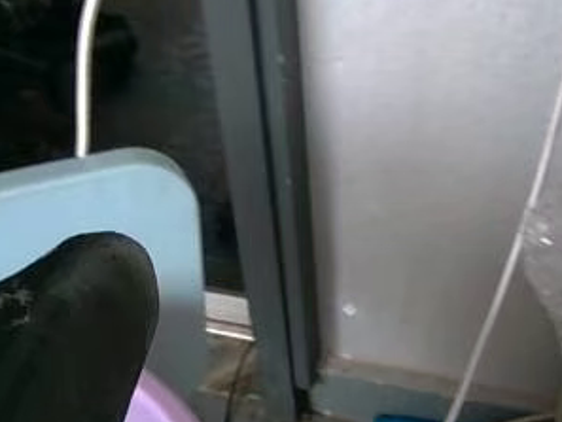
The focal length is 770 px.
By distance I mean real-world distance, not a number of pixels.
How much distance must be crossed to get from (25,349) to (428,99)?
2.530 feet

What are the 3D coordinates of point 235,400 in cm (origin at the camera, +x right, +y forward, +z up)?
(-6.6, 115.8, -28.4)

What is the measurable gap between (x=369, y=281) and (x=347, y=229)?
0.078 m

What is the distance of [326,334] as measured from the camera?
103.9 cm

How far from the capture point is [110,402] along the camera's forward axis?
8.8 centimetres

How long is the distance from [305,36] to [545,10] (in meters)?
0.245

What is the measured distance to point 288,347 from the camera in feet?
3.328

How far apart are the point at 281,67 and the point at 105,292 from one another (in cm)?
72.8

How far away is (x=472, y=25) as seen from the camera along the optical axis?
2.453 feet

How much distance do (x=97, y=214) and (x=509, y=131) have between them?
48.3cm

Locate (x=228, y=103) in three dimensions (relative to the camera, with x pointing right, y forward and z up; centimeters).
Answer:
(-5.5, 83.4, 11.5)

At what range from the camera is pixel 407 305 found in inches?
37.97

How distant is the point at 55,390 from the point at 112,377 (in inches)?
0.66

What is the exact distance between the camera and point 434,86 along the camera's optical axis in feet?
2.618

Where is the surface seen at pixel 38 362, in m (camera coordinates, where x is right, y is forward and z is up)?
(-0.021, 0.070, -0.013)

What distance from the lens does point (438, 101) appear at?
31.67 inches

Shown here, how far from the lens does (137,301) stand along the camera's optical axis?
10.1 cm

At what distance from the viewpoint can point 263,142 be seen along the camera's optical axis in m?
0.851
